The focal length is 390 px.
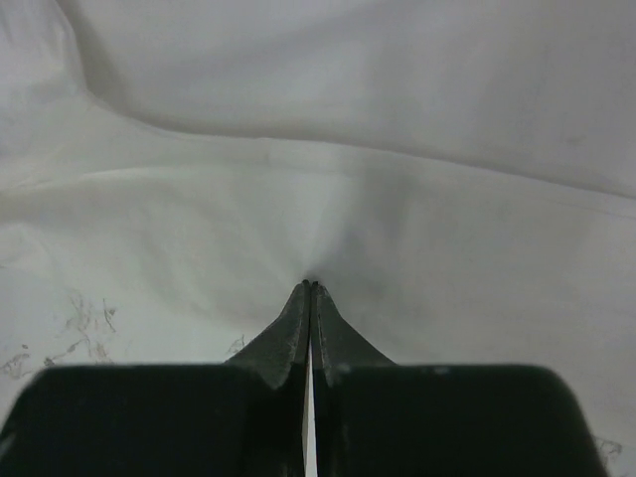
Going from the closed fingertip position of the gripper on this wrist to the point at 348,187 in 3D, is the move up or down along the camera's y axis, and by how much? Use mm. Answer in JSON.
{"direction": "up", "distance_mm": 39}

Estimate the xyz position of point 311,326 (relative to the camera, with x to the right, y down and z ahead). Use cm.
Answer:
(-0.1, 2.4, 10.6)

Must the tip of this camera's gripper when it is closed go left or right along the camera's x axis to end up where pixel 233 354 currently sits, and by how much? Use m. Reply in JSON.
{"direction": "left", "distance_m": 0.034}

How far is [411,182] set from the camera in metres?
0.136

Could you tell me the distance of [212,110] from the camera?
0.138m

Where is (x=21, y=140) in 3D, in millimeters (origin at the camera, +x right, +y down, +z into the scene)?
(-112, -38, 146)

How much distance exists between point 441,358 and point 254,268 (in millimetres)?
82

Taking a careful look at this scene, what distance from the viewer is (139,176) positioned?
0.147m

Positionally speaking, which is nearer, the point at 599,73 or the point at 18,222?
the point at 599,73

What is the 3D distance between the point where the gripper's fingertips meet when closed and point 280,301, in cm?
1.4

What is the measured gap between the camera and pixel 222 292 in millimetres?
156

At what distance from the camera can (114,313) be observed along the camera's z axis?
170 millimetres

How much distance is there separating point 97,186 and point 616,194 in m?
0.187

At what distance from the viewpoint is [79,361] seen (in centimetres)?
18.1

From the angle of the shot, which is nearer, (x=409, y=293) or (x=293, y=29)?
(x=293, y=29)

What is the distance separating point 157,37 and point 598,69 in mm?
144

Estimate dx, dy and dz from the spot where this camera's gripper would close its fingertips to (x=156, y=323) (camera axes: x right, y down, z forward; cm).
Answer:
(-6.7, 1.6, 1.8)

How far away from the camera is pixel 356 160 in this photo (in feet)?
0.446

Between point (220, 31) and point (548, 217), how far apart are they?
129 millimetres

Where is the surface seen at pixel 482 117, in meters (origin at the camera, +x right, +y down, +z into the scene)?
(0.055, -0.040, 0.127)

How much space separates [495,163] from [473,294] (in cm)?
4.8

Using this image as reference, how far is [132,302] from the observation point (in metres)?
0.165

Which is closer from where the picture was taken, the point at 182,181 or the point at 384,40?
the point at 384,40

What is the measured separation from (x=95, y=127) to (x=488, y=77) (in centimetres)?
13.8

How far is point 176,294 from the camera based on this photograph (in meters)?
0.159
